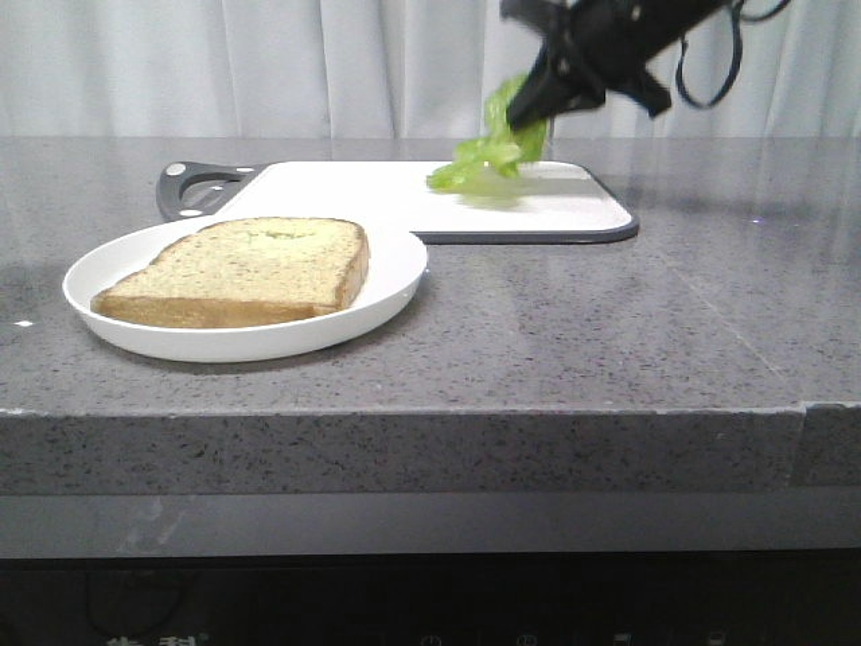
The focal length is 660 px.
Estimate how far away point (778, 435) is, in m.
0.262
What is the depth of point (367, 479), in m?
0.270
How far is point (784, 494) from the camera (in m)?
0.302
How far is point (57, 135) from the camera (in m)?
0.849
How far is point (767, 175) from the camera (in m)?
0.857
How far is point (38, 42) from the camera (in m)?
0.809
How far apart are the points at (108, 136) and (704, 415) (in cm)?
83.6
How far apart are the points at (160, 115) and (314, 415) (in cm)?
72.3
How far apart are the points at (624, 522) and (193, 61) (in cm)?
77.4
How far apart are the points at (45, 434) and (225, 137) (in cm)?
66.3
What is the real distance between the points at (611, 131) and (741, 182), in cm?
20.4
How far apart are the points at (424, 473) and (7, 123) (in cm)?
84.6
